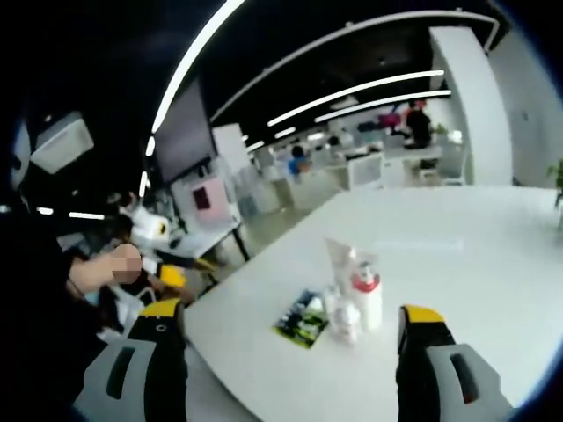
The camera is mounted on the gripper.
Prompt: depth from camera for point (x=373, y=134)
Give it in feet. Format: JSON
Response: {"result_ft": 13.3}

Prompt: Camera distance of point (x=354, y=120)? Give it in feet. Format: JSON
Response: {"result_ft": 13.6}

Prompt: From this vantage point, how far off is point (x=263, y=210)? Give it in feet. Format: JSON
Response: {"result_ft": 13.0}

